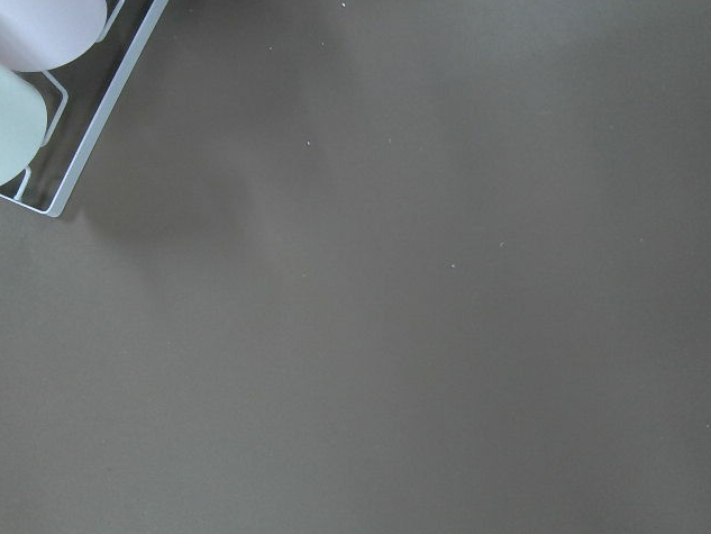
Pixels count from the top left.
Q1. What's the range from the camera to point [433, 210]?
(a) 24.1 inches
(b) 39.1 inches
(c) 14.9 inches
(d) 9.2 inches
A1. c

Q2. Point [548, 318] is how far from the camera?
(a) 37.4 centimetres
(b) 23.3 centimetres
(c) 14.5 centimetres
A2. a

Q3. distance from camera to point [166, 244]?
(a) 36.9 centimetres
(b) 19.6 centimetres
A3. a

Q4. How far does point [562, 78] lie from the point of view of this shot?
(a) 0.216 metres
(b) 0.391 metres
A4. b

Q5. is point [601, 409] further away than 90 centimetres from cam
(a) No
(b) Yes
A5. a

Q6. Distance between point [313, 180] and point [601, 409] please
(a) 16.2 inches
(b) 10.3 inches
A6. b

